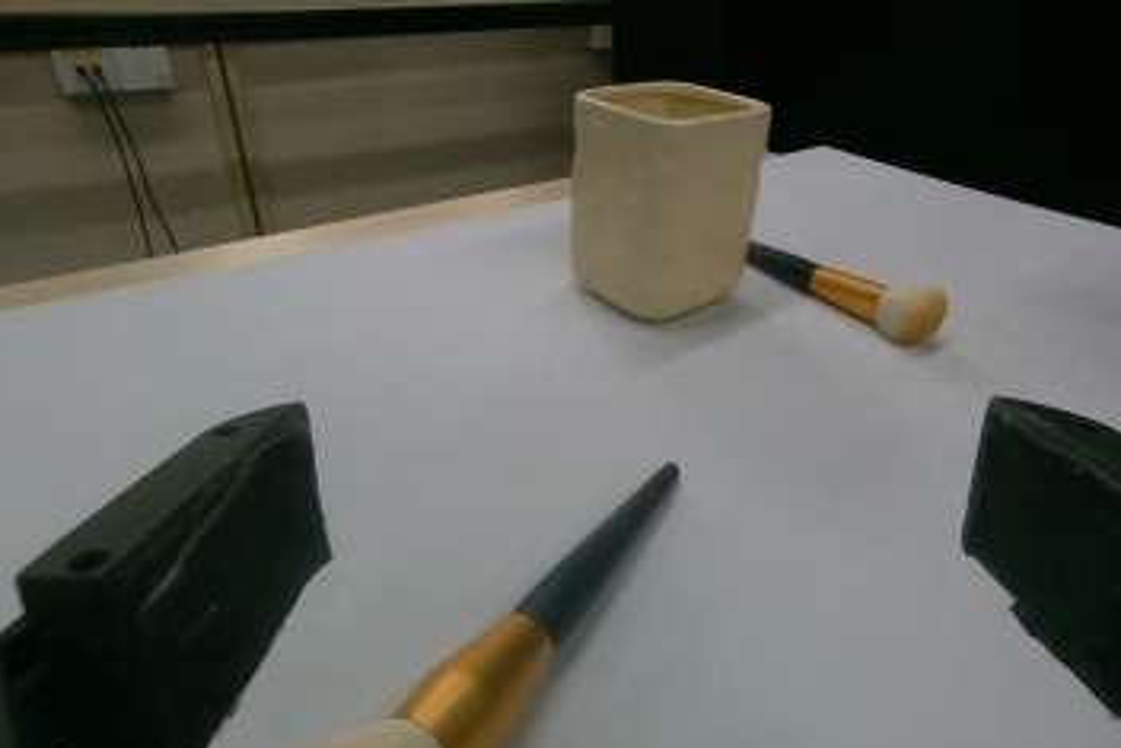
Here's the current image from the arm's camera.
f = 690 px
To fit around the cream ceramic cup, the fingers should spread 3.8 inches.
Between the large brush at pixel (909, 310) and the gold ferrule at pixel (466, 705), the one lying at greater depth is the large brush.
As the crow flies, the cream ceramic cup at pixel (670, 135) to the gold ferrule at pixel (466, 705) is 10.1 inches.
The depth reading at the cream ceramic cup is 12.5 inches.
